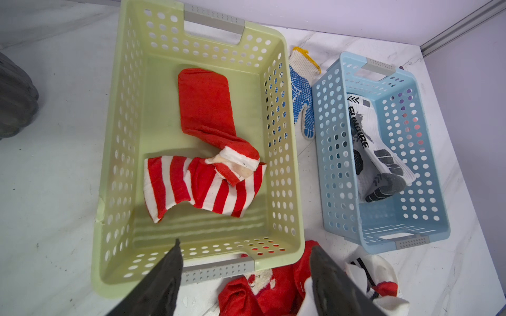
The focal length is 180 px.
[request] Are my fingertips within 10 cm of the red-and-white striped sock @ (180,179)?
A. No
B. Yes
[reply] A
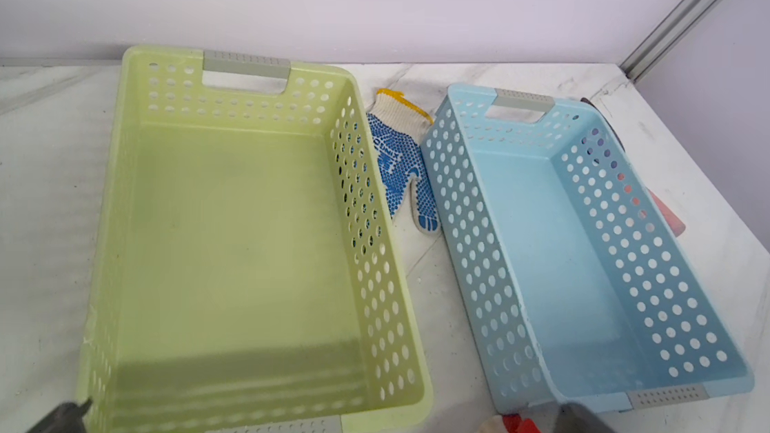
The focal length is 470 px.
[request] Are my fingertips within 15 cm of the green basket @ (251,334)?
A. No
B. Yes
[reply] A
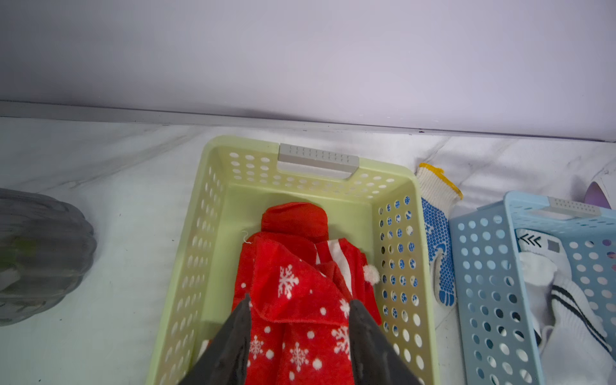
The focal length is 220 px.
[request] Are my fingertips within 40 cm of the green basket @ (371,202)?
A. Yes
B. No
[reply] A
